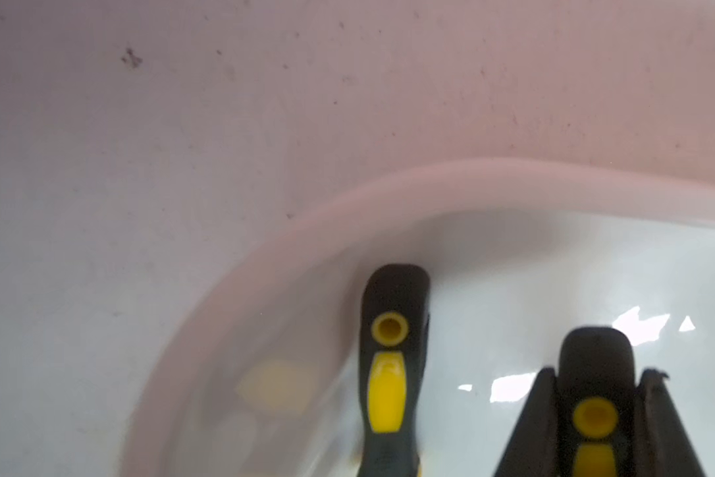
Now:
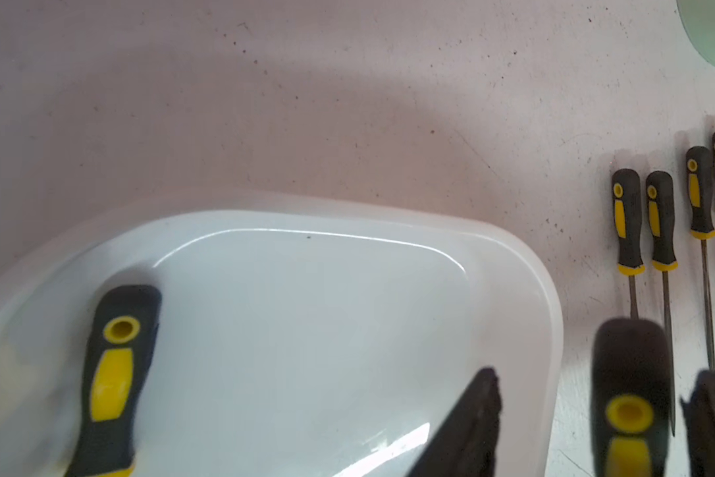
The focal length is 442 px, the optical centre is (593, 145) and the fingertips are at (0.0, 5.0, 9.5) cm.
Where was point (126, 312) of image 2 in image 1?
[392, 308]
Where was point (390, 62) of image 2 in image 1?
out of view
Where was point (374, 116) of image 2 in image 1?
[674, 22]
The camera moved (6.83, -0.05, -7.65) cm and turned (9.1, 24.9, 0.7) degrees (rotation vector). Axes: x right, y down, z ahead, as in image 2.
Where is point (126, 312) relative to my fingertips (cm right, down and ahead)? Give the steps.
Match in image 1: (392, 308)
Lens distortion: small
Without the rotation = (392, 308) rotated by (-9.1, -24.9, -0.7) degrees = (38, 493)
Shift in y = 493 − 312 = 181 px
Pixels from centre = 493 − 145 = 348 px
Depth = (focal length × move down − pixels from centre × move ahead) / shift = (442 × (-0.05) − 348 × (-7.65)) / 181 = (-22.1 − (-2662.2)) / 181 = 2640.1 / 181 = 14.6 cm
Right of the camera ≈ -15.5 cm
Down from the camera ≈ 5.2 cm
From the fingertips = (right, down, depth) − fingertips = (-15.5, 5.2, 14.6) − (0.0, 5.0, 9.5) = (-15.5, 0.2, 5.1) cm
Between the fingers? no
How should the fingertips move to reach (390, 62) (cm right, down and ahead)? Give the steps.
Match in image 1: out of view, so can't triangulate
Depth by eye ≈ 21.1 cm
Right of the camera ≈ -9.7 cm
Down from the camera ≈ -3.7 cm
From the fingertips = (right, down, depth) − fingertips = (-9.7, -3.7, 21.1) − (0.0, 5.0, 9.5) = (-9.7, -8.7, 11.6) cm
Between the fingers? no
